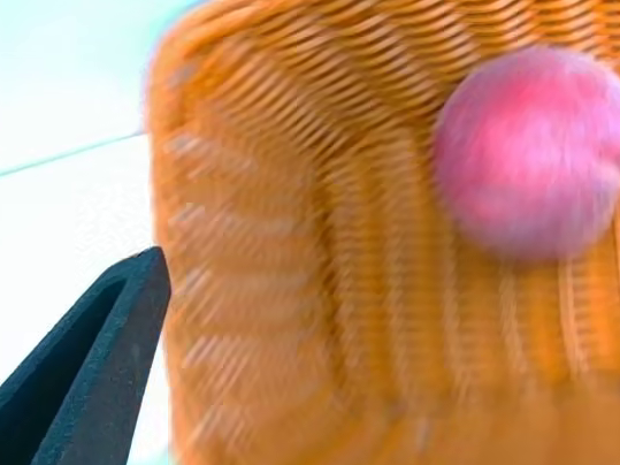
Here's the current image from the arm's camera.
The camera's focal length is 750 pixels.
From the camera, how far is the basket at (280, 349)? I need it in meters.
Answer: Somewhere near 0.301 meters.
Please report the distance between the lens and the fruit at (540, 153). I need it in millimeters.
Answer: Estimated at 239 millimeters.
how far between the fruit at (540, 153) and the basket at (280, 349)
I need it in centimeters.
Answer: Just about 12.8 centimeters.
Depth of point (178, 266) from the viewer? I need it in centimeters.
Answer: Somewhere near 27.3 centimeters.
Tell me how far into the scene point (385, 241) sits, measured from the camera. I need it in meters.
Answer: Maybe 0.327 meters.
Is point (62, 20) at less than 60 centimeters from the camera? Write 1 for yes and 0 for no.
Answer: 1
